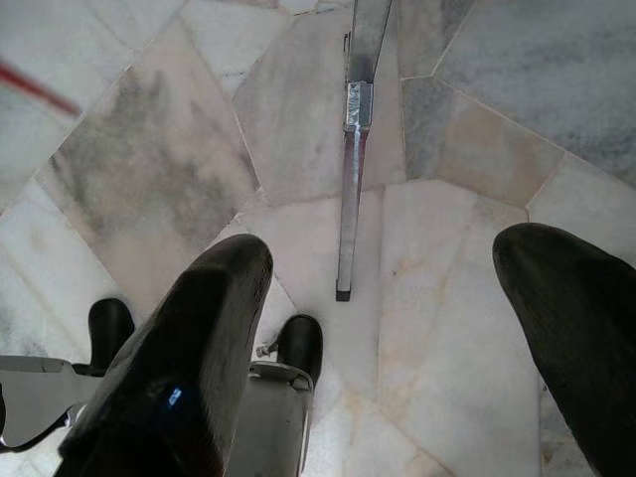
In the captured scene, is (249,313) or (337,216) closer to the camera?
(249,313)

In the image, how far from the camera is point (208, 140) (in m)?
0.664

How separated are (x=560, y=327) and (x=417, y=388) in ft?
1.996

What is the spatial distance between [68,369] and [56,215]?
317 mm

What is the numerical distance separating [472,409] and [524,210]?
0.325 meters

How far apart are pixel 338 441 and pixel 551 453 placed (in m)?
0.327

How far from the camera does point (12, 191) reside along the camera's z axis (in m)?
0.674

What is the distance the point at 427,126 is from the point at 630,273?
622 millimetres

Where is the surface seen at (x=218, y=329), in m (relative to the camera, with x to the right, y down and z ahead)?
(-0.016, 0.015, 0.064)

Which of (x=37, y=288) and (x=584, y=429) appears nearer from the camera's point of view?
(x=584, y=429)

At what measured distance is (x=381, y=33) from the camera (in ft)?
0.835

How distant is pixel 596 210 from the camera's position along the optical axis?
0.637 m

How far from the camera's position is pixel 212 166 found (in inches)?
26.05

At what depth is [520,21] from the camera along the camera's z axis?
2.142 ft

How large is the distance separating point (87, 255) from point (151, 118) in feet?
0.821

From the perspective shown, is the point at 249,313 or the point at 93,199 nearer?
the point at 249,313

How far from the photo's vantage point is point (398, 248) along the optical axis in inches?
25.38

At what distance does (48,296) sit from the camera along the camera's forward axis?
2.171 feet

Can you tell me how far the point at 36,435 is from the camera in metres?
0.418

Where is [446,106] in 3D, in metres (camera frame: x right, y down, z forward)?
(0.209, -0.211, 0.651)

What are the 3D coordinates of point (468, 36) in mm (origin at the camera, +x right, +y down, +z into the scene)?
(246, -328, 654)
